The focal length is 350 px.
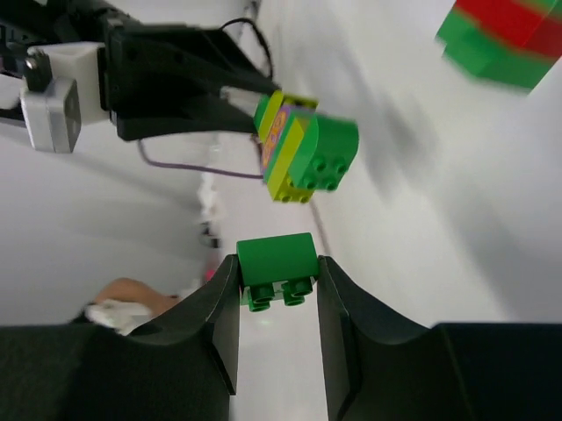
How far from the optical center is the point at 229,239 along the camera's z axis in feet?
2.865

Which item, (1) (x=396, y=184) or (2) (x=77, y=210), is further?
(2) (x=77, y=210)

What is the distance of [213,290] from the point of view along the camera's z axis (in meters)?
0.101

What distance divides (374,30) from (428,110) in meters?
0.123

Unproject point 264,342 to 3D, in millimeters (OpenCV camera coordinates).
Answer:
(-40, 227, 613)

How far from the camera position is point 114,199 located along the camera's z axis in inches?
49.91

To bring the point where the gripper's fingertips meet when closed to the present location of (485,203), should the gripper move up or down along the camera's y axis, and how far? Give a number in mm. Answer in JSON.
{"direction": "up", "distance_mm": 29}

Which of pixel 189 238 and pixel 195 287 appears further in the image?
pixel 189 238

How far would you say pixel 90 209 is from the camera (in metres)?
1.274

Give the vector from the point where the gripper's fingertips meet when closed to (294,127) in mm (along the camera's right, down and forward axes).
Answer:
(8, -81, 86)

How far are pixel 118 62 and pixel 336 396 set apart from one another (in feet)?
0.799

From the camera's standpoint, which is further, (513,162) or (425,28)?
(425,28)

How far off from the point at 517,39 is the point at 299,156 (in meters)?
0.133

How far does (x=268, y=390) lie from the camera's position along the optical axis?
0.595 metres

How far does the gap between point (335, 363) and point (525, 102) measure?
7.78 inches

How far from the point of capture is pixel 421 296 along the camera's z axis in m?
0.277

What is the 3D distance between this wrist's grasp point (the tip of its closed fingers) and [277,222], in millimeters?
418

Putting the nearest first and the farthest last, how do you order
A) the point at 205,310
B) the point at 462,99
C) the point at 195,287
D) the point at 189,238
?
the point at 205,310 → the point at 462,99 → the point at 195,287 → the point at 189,238

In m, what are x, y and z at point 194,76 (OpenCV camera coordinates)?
(-0.070, -0.104, 0.260)

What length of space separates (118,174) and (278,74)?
826 millimetres

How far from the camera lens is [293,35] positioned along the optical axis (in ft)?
1.726

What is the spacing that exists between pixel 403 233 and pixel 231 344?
22.9cm

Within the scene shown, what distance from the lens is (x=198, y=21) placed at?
0.786 metres

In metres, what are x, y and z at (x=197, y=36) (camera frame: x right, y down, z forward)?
(-0.072, -0.142, 0.273)

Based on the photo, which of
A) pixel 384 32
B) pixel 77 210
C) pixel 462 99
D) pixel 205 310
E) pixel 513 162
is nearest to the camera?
pixel 205 310

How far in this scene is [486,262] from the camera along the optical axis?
0.739 feet

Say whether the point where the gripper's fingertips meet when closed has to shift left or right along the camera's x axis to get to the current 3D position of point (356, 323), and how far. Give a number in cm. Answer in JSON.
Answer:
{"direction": "right", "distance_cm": 1.9}
